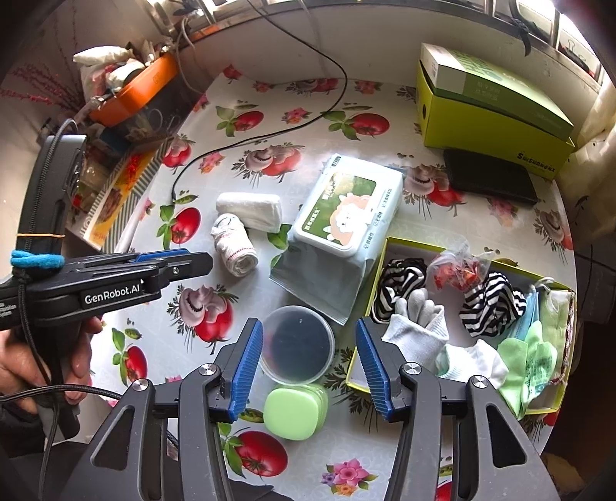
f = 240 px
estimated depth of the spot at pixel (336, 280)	21.8 cm
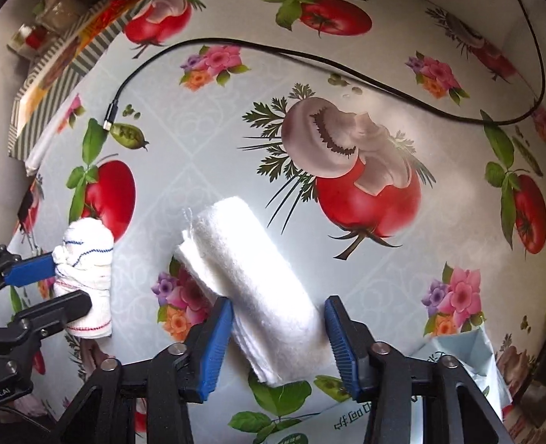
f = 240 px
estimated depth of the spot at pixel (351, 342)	7.9 cm
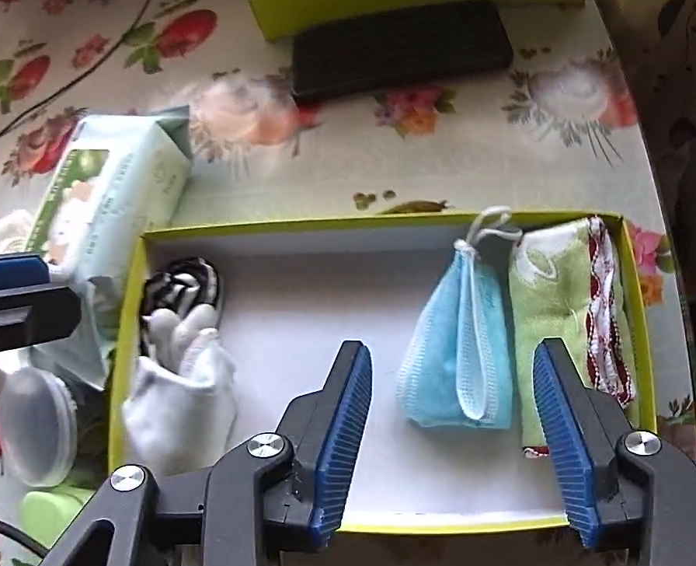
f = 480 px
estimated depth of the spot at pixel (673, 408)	20.4 cm
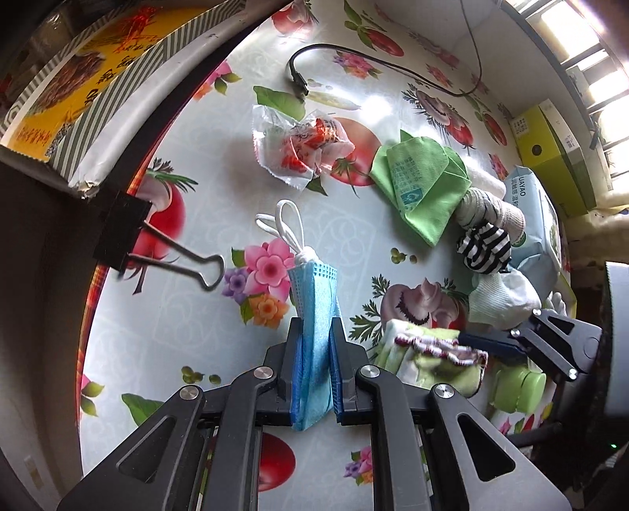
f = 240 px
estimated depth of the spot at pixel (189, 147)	14.2 cm
